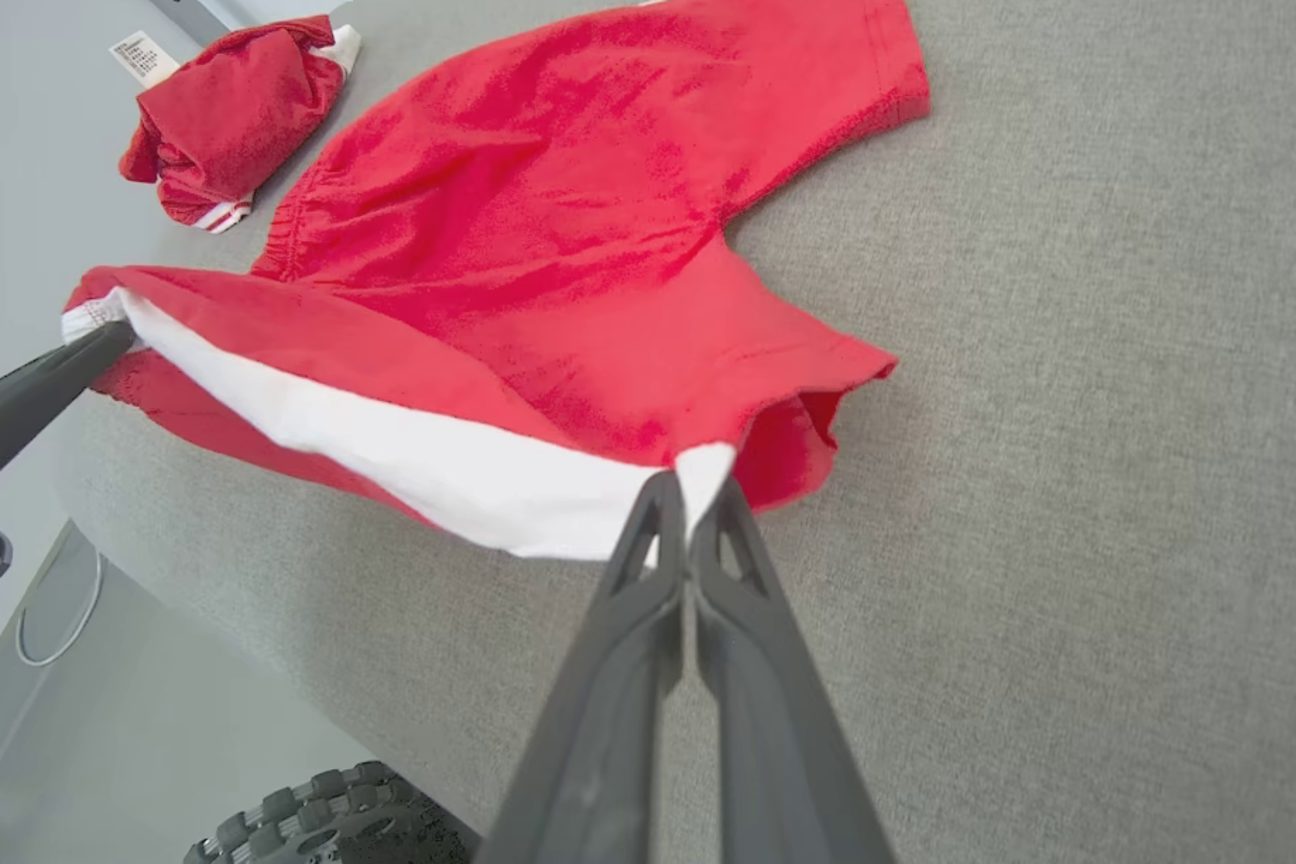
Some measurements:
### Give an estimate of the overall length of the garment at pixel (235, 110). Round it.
That's around 15 cm.

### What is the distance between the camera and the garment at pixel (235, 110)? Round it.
Close to 41 cm.

